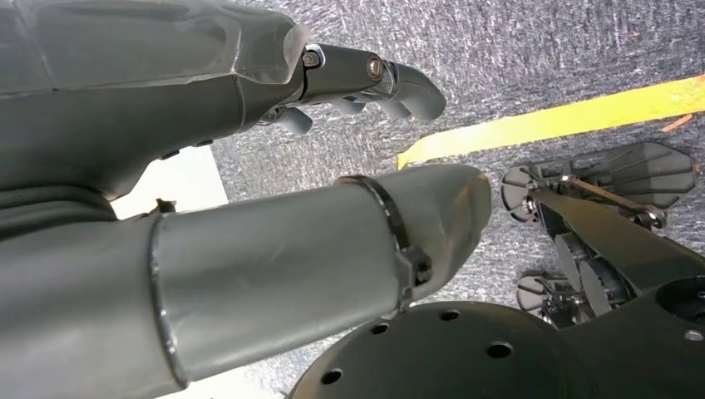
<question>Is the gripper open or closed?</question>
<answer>Open</answer>
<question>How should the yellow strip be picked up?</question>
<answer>Pinch an edge and lift gently</answer>
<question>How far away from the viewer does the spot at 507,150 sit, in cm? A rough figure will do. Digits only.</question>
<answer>51</answer>
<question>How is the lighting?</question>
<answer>Bright and clear</answer>
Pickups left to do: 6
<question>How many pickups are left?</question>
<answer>There are 6 pickups left.</answer>
